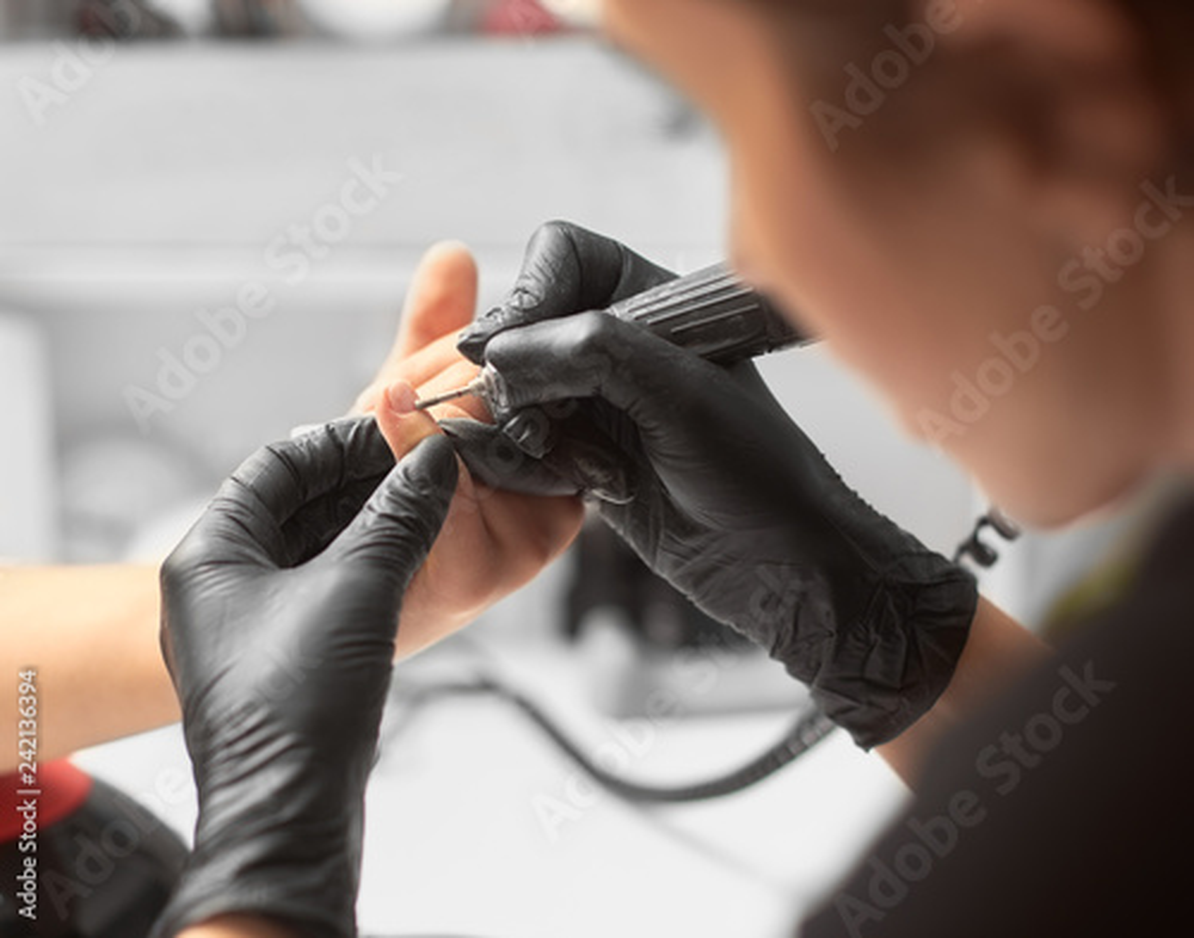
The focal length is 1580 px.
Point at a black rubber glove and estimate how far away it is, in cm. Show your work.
Pixel: (736, 497)
Edges: (521, 278), (932, 702)
Size in the image = √((932 − 521)² + (702 − 278)²) = 591 px
Actual size ≈ 17.0 cm
Depth = focal length × actual size ÷ size in the image = 1580 × 17.0 ÷ 591 = 45.4 cm
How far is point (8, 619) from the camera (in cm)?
49.1
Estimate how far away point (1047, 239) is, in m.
0.344
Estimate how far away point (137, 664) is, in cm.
47.7
